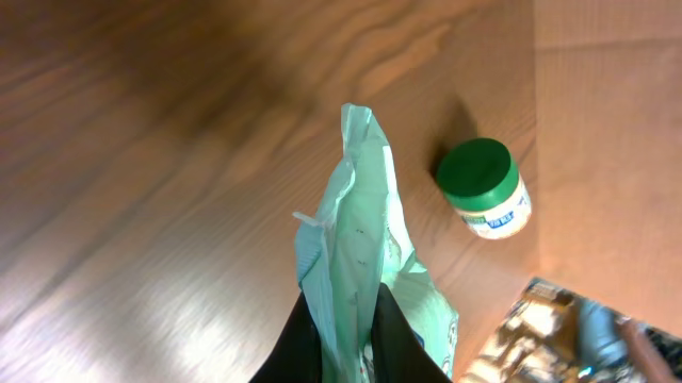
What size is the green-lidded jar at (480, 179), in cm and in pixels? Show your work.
True size ≈ 10.0 cm
Edge pixels: (460, 144), (512, 234)
Size in pixels = √((512 − 460)² + (234 − 144)²) = 104 px
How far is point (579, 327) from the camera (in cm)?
146.7
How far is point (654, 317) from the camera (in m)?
0.47
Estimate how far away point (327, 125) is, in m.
0.24
